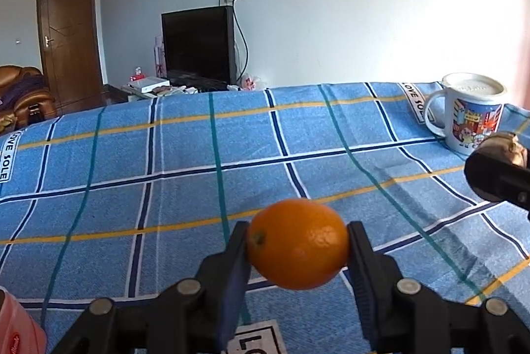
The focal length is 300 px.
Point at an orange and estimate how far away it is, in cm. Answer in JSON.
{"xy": [297, 240], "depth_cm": 9.8}
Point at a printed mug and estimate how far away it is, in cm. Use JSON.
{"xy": [472, 98], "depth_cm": 32.8}
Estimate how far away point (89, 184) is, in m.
0.28
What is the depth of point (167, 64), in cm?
196.2
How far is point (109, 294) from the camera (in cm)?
16.8
